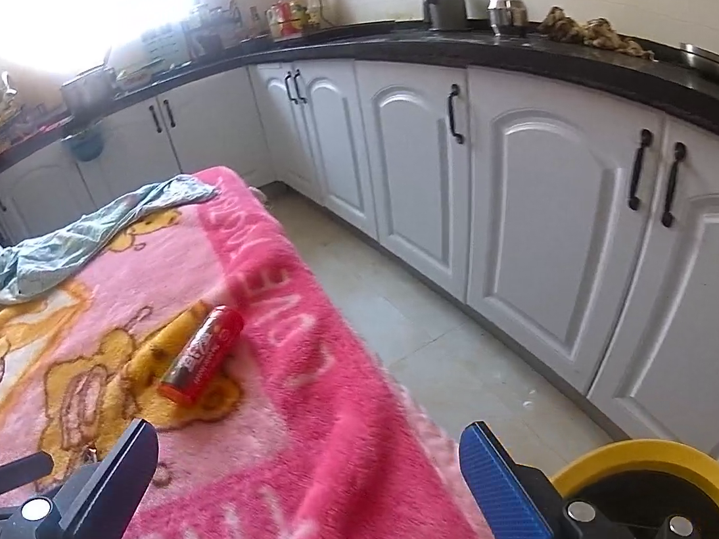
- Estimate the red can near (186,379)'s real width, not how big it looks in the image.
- 0.032 metres
